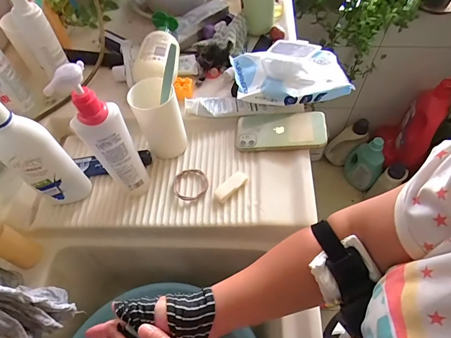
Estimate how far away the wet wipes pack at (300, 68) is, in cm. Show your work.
Endpoints: (237, 97), (352, 83)
Real size ≈ 20.9 cm
Apparent size = √((352 − 237)² + (97 − 83)²) = 116 px
Focal length ≈ 310 px
Depth = focal length × real size ÷ apparent size = 310 × 20.9 ÷ 116 = 55.9 cm
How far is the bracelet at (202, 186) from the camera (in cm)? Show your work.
Endpoints: (172, 185), (208, 185)
Real size ≈ 5.9 cm
Apparent size = 208 − 172 = 36 px
Depth = focal length × real size ÷ apparent size = 310 × 5.9 ÷ 36 = 50.8 cm
